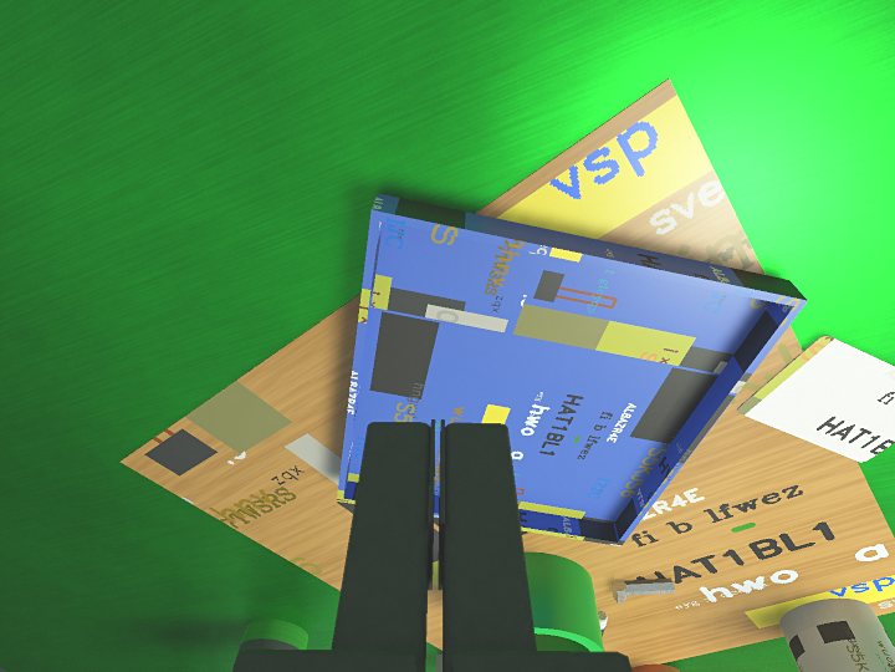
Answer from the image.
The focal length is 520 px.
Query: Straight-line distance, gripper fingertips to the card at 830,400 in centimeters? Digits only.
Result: 23.4
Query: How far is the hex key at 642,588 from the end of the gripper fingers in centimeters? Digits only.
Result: 31.7
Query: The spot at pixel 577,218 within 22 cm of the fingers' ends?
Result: yes
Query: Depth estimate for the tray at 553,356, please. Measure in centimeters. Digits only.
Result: 24.0
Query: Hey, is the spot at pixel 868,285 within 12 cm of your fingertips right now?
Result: no
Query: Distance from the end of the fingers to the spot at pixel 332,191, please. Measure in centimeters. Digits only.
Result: 12.8
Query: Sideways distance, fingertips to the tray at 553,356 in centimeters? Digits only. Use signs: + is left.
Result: -5.1
